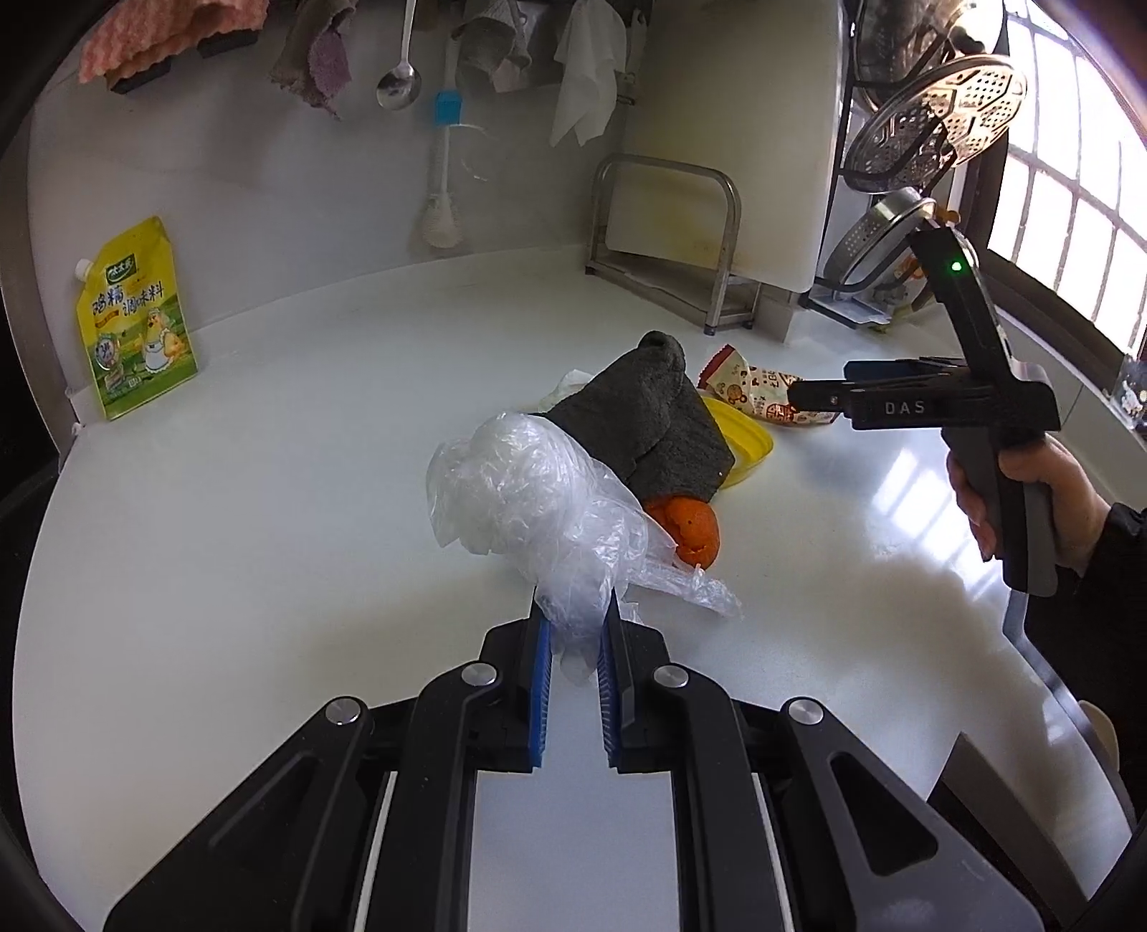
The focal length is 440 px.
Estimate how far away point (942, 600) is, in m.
0.19
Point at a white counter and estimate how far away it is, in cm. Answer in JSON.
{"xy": [251, 467], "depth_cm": 22.6}
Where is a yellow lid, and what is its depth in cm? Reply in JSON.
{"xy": [745, 445], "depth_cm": 25.2}
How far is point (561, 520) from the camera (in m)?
0.10
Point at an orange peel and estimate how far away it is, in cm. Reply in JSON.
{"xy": [687, 530], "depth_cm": 18.6}
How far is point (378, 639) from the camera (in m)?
0.16
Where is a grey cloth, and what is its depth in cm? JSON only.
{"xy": [645, 424], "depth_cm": 20.1}
